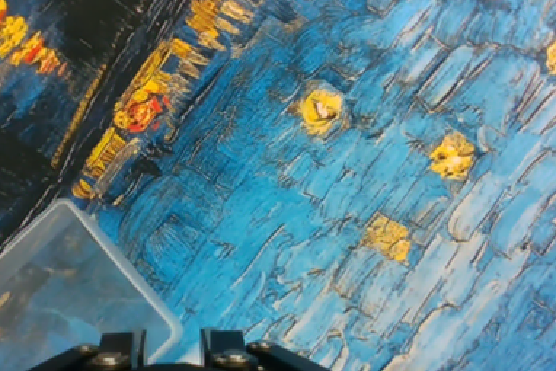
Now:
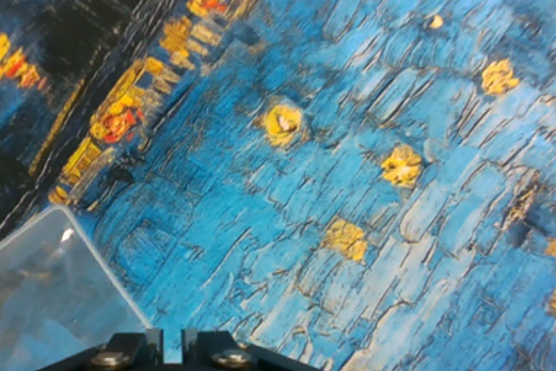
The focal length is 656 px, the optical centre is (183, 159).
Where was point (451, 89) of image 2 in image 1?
[511, 69]
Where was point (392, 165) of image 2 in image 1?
[442, 155]
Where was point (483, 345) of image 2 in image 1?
[533, 351]
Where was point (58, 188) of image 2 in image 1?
[82, 181]
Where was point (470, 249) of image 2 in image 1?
[524, 248]
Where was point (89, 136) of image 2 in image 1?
[113, 125]
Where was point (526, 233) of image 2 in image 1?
out of view
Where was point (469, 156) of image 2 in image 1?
[528, 144]
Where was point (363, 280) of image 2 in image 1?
[405, 281]
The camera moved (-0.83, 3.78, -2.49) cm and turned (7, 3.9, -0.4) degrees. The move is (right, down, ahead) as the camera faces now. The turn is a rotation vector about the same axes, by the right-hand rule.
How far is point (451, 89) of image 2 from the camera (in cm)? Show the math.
In image 1: (511, 69)
Lens distortion: small
Without the rotation = (511, 69) rotated by (-7, -3.9, 0.4) degrees = (455, 153)
Disparity in y = 153 - 89 = 64 px
Pixels from centre = 153 - 159 = -6 px
Depth = (focal length × move down - pixels from centre × move ahead) / disparity = (656 × 3.78 - (-6) × (-2.49)) / 64 = (2479.68 - 14.94) / 64 = 2464.74 / 64 = 38.5 cm
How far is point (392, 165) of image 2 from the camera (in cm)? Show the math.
In image 1: (442, 155)
Lens distortion: small
Without the rotation = (442, 155) rotated by (-7, -3.9, 0.4) degrees = (393, 236)
Disparity in y = 236 - 165 = 71 px
Pixels from centre = 236 - 159 = 77 px
Depth = (focal length × move down - pixels from centre × move ahead) / disparity = (656 × 3.78 - 77 × (-2.49)) / 71 = (2479.68 - (-191.73)) / 71 = 2671.41 / 71 = 37.6 cm
